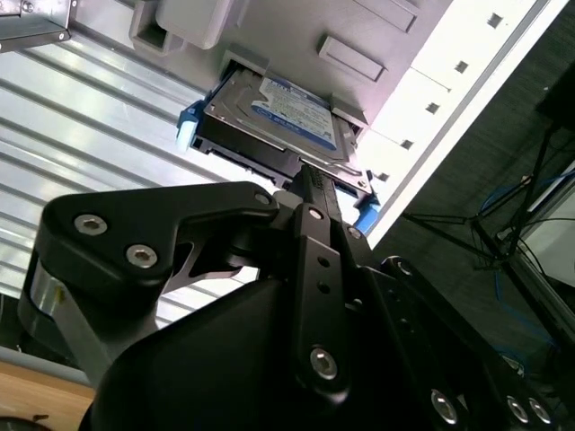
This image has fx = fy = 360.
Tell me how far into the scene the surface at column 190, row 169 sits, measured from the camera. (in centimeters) 36.5 centimeters.
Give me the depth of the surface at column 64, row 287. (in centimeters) 7.2 centimeters.
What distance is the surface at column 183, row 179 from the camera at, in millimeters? 372 millimeters.
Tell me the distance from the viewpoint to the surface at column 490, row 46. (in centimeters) 29.4 centimeters.
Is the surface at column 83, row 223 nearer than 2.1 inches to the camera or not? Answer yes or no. No.
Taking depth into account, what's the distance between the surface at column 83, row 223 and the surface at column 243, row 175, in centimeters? 29.6 centimeters.
